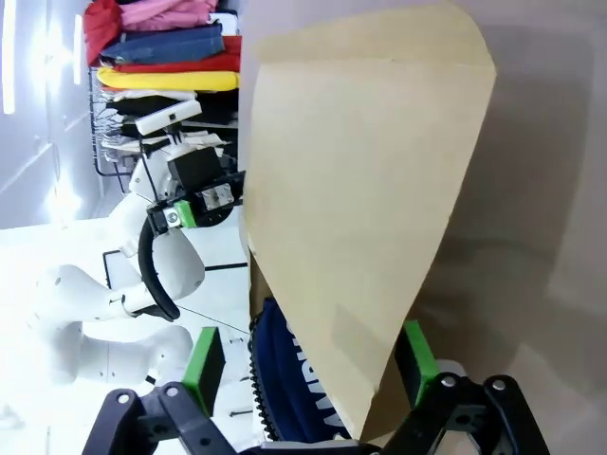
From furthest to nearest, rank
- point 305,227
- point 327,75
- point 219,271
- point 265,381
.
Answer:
point 219,271 > point 265,381 > point 305,227 > point 327,75

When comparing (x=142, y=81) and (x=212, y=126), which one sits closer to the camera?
(x=142, y=81)

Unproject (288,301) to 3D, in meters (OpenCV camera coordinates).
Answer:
(-0.010, 0.048, 0.236)

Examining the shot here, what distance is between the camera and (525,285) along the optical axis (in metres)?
0.15

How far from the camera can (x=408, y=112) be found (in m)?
0.12

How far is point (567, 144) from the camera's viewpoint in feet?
0.38

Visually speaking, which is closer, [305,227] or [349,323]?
[349,323]

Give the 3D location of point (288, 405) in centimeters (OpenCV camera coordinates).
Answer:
(-1.3, 15.0, 27.5)

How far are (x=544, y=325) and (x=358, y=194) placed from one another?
4.50 inches

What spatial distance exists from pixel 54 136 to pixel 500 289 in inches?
182.86

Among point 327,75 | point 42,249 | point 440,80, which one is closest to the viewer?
point 440,80

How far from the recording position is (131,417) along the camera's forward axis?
0.08 m

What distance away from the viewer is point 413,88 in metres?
0.12

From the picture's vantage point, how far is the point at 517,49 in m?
0.13

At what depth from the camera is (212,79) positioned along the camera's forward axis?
1.49 meters

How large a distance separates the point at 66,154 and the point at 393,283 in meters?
5.01

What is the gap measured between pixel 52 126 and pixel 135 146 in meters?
2.81

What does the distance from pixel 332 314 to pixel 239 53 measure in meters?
1.66

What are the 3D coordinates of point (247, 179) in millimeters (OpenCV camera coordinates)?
(-55, -53, 328)

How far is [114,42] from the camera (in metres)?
1.35

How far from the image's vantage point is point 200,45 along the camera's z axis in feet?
4.65

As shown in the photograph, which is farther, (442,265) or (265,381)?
(265,381)

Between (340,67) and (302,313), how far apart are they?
0.486 ft
